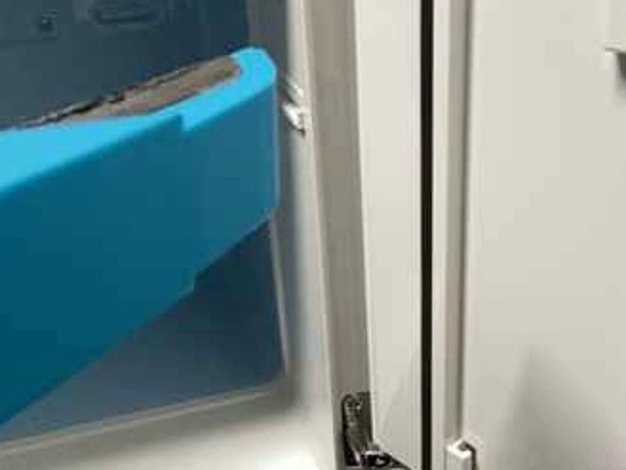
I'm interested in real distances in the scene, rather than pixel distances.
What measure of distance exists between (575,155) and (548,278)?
3.8 centimetres

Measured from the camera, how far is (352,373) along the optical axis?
30.6 centimetres

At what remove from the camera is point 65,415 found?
0.37 metres

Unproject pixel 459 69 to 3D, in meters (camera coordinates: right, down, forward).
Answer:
(0.040, -0.045, 0.223)

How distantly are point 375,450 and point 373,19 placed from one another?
162 mm

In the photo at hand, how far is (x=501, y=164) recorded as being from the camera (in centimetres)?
22.6

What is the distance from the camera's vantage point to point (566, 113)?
0.20 metres

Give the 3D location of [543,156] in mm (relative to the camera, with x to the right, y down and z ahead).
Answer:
(60, -20, 214)

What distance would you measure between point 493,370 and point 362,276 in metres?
0.06

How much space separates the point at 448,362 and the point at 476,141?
76 millimetres

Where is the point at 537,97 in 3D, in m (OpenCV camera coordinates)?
(0.057, -0.035, 0.209)

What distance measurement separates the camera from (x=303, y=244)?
0.992 feet

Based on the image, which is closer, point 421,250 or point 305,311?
point 421,250

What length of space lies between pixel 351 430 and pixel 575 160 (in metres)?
0.15

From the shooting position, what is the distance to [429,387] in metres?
0.28

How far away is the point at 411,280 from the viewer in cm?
26.4

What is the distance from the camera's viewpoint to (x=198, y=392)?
1.246 feet

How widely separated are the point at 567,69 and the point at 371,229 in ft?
0.30

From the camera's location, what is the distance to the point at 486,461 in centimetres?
27.4

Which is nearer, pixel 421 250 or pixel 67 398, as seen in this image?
pixel 421 250
